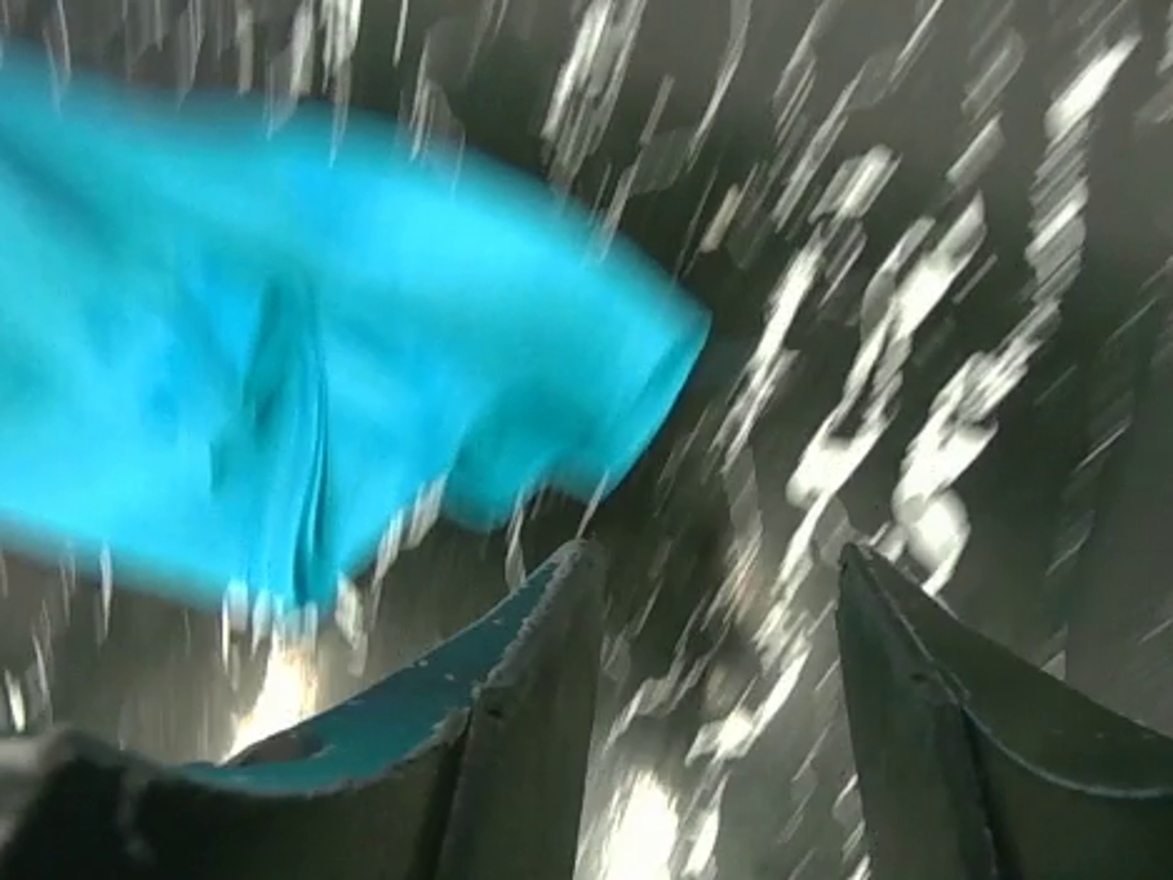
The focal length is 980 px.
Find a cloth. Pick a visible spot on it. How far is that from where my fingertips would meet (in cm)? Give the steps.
Where the fingertips would meet: at (716, 568), depth ≈ 14.9 cm
Cloth: at (213, 341), depth ≈ 33.3 cm
Forward = object depth - fingertip depth = 33.3 - 14.9 = 18.4 cm
Right of the fingertips ≈ -17.4 cm
Down from the fingertips ≈ -5.3 cm
Distance = √(forward² + right² + down²) = √(18.4² + (-17.4)² + (-5.3)²) = 25.9 cm
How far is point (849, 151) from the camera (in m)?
0.368
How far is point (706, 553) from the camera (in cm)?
35.1
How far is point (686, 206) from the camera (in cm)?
36.2
